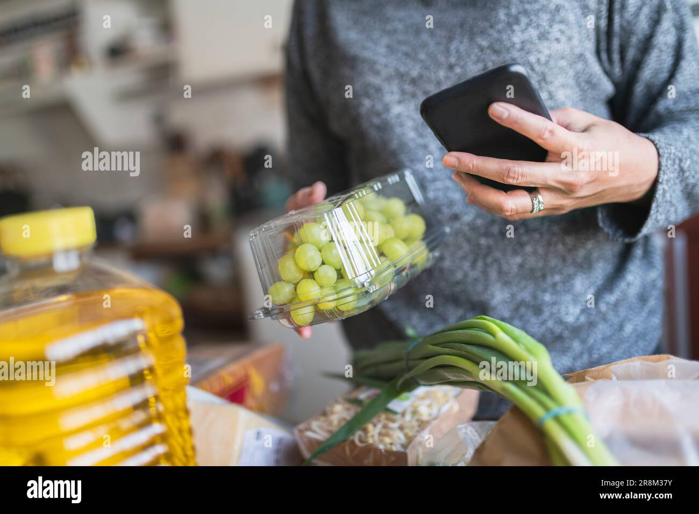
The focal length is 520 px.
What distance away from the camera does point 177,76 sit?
2.67 metres

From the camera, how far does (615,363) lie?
447mm

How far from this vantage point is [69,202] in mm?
3365

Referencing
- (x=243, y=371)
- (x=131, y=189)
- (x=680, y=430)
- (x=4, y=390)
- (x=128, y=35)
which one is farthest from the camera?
(x=131, y=189)

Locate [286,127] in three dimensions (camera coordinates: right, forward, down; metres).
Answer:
(-0.12, 1.02, -0.25)

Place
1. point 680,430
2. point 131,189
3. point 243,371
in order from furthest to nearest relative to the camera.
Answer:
point 131,189
point 243,371
point 680,430

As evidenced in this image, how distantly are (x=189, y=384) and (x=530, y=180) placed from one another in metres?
0.50

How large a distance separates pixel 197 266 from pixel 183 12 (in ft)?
4.06

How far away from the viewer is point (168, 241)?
2.65 metres

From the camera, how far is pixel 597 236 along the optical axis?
29.3 inches

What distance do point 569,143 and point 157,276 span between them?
106 inches

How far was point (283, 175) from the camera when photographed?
105 inches

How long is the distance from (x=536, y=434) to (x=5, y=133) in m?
4.00

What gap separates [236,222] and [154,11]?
1276mm

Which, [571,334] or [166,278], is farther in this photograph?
[166,278]

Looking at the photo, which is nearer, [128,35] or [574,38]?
[574,38]

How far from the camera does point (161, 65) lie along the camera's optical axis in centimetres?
277

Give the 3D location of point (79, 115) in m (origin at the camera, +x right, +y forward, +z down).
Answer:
(-1.50, 2.89, -0.79)

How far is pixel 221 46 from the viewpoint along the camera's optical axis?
7.63 feet

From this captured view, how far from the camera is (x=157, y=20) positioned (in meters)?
2.77

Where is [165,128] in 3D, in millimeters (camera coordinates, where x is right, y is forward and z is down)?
(-1077, 3041, -753)

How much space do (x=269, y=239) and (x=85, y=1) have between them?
286cm

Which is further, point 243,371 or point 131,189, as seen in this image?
point 131,189
